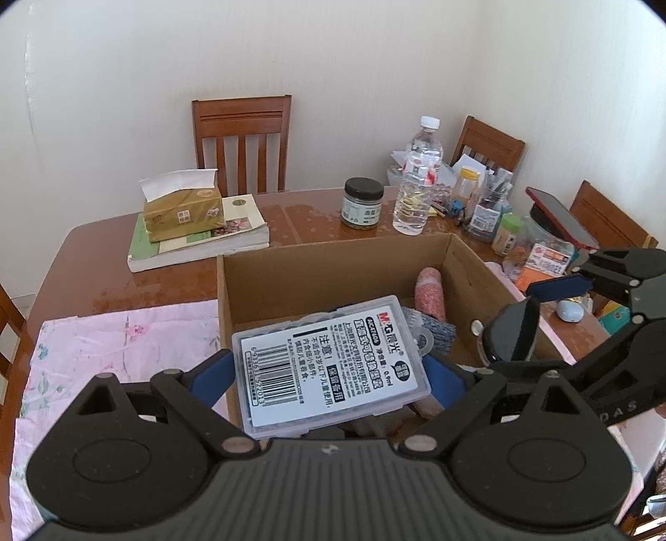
(1) farther from camera: pixel <418, 261> than pixel <295, 161>?
Solution: Nope
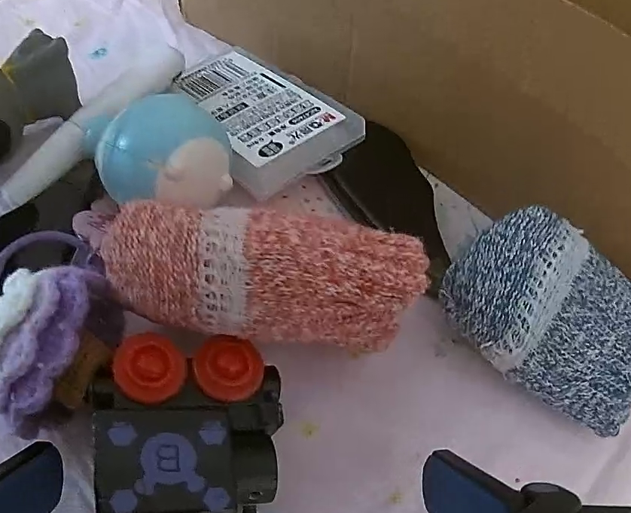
(2) farther from camera: pixel <425, 52> than pixel <318, 479>?
Solution: Yep
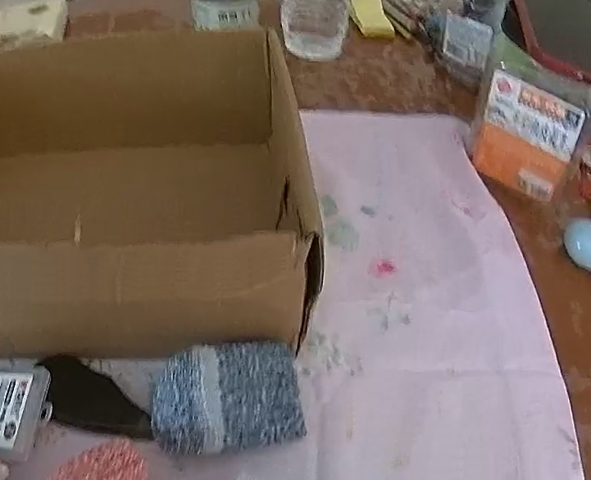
(3) farther from camera: pixel <248, 408> than pixel <462, 41>?
Solution: Nope
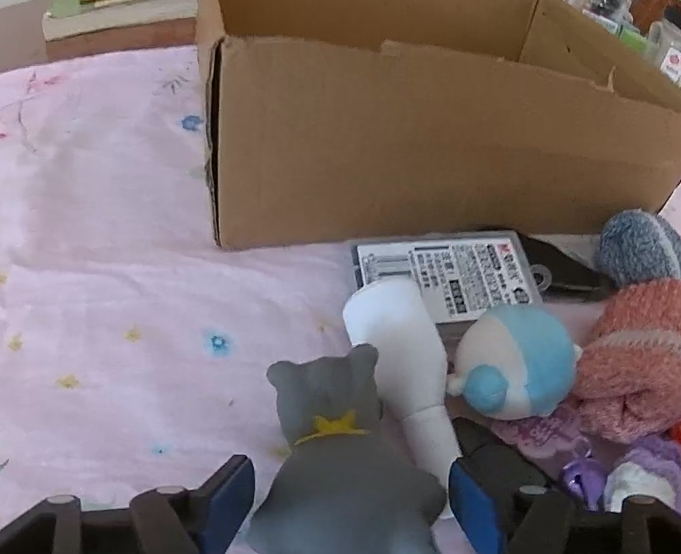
(4) farther from camera: pixel <283, 274> than pixel <399, 58>?
Solution: Yep
